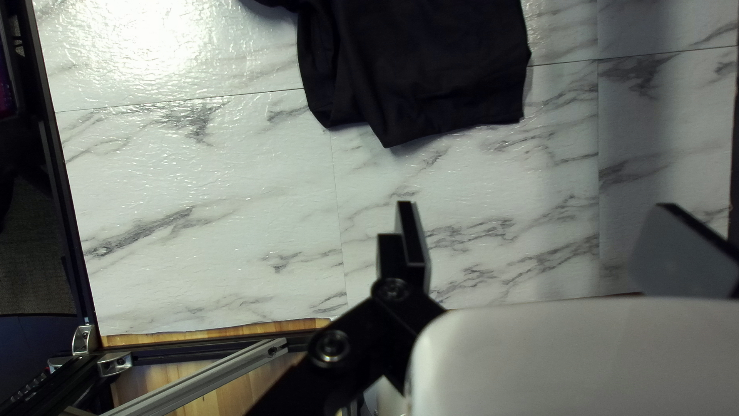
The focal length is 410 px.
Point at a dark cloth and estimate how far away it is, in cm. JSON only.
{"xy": [414, 62], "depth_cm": 44.9}
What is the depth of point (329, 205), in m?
0.475
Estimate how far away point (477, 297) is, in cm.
49.4
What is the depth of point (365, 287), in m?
0.491
